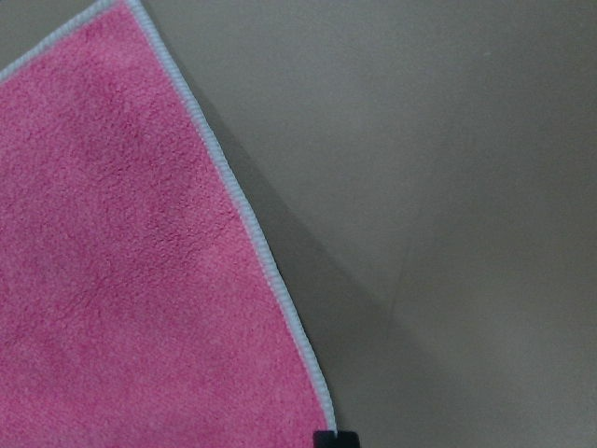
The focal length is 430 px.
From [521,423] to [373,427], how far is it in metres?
0.064

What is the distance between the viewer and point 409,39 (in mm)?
189

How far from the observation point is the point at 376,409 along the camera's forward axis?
0.195 meters

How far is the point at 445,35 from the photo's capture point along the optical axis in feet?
0.613

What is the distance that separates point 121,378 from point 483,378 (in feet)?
0.545

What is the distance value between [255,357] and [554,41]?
18.8 centimetres

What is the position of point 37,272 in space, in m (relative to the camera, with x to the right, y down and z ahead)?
(-0.129, 0.025, 0.213)

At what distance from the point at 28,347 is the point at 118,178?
97 millimetres

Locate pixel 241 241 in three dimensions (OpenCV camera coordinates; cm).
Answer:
(-2.6, 0.9, 19.8)

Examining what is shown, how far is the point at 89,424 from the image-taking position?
0.209m

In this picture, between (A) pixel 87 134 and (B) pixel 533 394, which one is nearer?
(B) pixel 533 394

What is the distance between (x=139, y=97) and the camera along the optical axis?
20.3cm

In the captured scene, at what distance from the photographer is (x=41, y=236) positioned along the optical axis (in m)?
0.212

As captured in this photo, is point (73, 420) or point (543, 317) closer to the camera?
point (543, 317)

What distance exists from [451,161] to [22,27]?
22.2 cm

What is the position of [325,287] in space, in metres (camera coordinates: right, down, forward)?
(0.012, 0.030, 0.197)

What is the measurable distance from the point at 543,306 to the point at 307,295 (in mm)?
102

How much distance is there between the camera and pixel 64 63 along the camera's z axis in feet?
0.687

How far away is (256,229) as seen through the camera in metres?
0.197

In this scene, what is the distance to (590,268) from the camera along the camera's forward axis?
180mm

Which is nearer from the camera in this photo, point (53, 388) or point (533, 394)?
point (533, 394)
